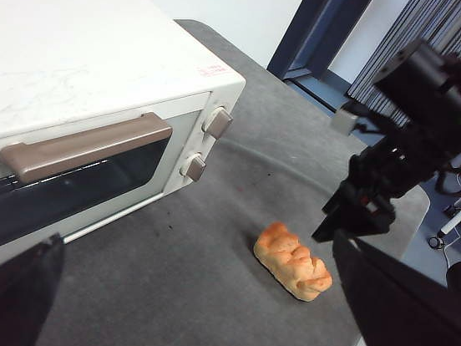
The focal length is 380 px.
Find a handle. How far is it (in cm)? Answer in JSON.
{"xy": [35, 161], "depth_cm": 24.3}
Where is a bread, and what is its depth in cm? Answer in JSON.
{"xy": [304, 276], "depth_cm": 46.8}
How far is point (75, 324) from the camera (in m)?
0.362
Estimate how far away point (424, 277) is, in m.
0.088
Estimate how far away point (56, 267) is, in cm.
11.8
